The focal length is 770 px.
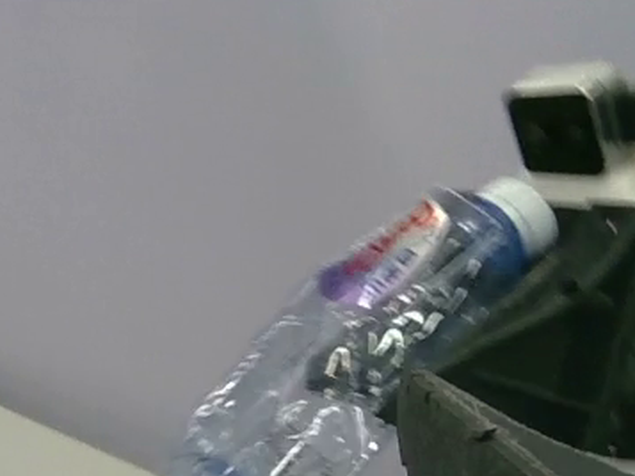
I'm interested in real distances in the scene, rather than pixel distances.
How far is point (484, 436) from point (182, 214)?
798 mm

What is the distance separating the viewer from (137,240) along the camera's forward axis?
2.967 ft

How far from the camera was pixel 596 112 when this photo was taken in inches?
12.57

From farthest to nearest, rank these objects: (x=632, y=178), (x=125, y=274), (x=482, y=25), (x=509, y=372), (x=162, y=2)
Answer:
(x=125, y=274) > (x=162, y=2) > (x=482, y=25) > (x=632, y=178) > (x=509, y=372)

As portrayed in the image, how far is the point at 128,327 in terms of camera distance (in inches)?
36.55

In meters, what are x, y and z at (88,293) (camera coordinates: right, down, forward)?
(-0.289, 0.070, 0.935)

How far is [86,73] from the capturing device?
2.897 ft

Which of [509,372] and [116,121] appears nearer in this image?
[509,372]

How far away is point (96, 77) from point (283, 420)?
72.4 centimetres

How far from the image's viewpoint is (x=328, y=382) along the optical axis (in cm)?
25.7

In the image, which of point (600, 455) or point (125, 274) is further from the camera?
point (125, 274)

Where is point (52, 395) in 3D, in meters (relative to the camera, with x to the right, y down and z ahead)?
(-0.353, 0.209, 0.977)

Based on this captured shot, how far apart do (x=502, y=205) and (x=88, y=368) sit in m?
0.756

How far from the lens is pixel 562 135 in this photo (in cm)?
33.5

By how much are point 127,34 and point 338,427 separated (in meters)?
0.713

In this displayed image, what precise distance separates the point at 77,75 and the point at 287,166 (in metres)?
0.275

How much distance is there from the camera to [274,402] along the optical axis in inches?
9.80

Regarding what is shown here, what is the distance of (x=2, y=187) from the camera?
0.939 m

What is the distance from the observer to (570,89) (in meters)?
0.323

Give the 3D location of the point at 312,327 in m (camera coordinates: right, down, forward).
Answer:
(-0.003, 0.032, 0.271)

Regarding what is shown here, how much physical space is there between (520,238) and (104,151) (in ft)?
2.228

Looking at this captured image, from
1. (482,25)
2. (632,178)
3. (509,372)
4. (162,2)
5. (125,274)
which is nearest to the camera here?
(509,372)

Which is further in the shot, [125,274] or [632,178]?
[125,274]
